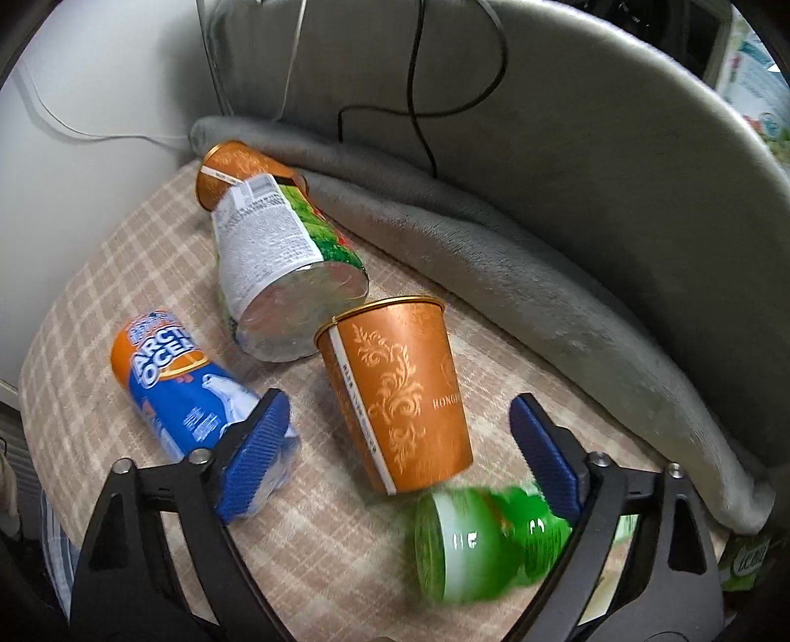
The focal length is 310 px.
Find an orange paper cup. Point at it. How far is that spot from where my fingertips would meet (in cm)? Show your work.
Where the fingertips would meet: at (399, 396), depth ~ 12.9 cm
Orange paper cup: at (395, 395), depth ~ 12.5 cm
Ahead = object depth - fingertip depth = 12.5 - 12.9 = -0.4 cm
Right of the fingertips ~ -0.2 cm
Down from the fingertips ~ -0.1 cm
Total distance = sqrt(ahead**2 + right**2 + down**2) = sqrt((-0.4)**2 + (-0.2)**2 + (-0.1)**2) = 0.5 cm
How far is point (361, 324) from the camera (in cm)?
13.3
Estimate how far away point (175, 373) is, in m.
0.124
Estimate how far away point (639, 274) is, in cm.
14.6
